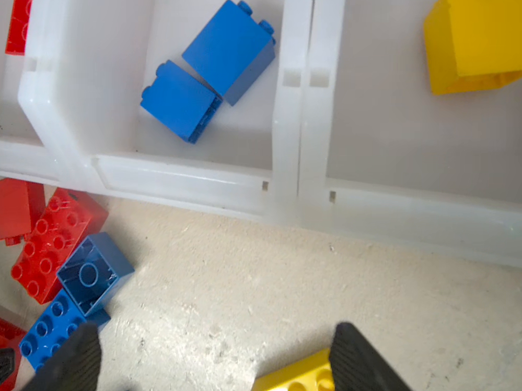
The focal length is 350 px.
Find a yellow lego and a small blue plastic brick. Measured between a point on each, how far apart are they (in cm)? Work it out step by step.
Yellow lego: at (480, 35), depth ≈ 15.3 cm
Small blue plastic brick: at (230, 52), depth ≈ 18.7 cm
Difference across the image ≈ 10.8 cm
Depth difference = 18.7 − 15.3 = 3.4 cm
Distance = √(difference across the image² + depth difference²) = √(10.8² + 3.4²) = 11.3 cm
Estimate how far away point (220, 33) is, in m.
0.189
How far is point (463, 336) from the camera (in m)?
0.174
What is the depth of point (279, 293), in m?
0.201
